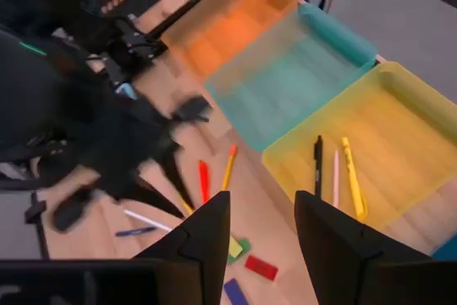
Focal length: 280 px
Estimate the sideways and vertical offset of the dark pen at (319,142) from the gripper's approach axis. The in-plane displacement from the gripper axis to the dark pen at (319,142) amounts to 0.121 metres to the right and 0.091 metres down.
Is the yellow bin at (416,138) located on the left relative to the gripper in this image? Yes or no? No.
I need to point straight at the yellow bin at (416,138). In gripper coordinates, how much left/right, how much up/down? The gripper should go 0.262 metres to the right and 0.072 metres down.
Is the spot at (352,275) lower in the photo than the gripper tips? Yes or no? Yes.
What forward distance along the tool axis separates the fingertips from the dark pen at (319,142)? 0.345 metres more.
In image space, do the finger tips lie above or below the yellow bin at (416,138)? The finger tips appear below the yellow bin at (416,138) in the camera image.
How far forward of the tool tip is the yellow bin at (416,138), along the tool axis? Still 0.311 metres.
